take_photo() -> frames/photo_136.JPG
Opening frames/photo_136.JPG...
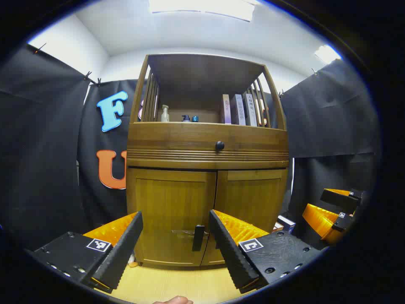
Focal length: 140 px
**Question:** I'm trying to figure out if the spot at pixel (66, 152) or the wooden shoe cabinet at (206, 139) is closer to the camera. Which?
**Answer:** wooden shoe cabinet at (206, 139)

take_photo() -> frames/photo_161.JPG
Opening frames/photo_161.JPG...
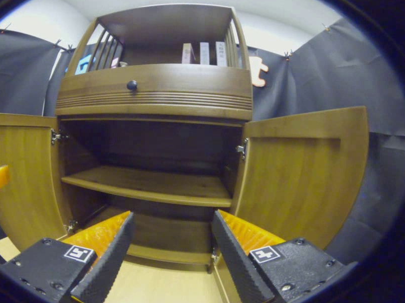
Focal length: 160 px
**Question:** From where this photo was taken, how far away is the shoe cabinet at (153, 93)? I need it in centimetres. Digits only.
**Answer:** 34.4

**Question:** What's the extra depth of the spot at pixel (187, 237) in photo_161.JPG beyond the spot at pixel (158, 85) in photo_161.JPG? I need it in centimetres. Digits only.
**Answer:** 24.0

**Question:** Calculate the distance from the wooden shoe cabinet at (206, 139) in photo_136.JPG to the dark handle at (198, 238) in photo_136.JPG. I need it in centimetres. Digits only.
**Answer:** 35.9

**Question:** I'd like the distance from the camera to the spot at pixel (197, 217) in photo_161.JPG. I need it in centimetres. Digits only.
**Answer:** 75.3

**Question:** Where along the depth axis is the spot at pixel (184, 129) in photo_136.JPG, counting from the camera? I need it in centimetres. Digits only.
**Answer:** 37.6

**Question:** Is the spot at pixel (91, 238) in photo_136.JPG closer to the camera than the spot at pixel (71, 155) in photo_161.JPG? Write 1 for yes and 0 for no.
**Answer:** 1

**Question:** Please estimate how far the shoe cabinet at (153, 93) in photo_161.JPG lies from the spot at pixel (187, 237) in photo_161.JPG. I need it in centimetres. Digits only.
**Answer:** 62.2

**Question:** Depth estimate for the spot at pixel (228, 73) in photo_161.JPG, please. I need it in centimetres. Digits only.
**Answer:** 35.5

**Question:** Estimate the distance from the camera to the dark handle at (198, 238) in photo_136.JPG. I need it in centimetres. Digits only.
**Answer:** 35.9

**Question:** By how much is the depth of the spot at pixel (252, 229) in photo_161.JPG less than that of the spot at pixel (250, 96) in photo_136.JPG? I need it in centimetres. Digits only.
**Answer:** 55.7

